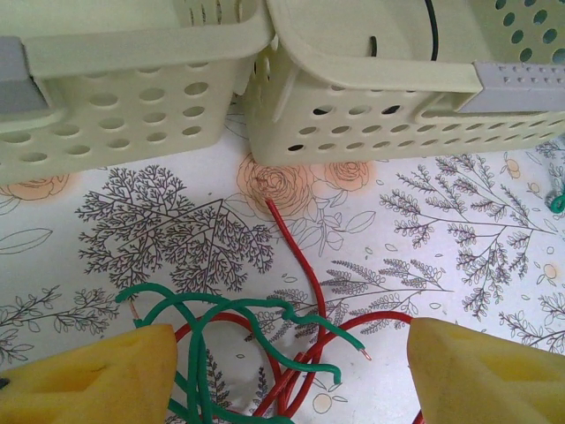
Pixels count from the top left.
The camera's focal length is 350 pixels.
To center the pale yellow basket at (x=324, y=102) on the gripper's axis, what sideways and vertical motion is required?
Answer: right 1 centimeter; up 5 centimeters
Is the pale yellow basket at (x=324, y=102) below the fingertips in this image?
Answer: no
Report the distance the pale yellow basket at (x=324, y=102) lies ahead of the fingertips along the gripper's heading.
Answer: 5 centimeters
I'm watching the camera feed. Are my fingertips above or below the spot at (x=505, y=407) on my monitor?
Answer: above
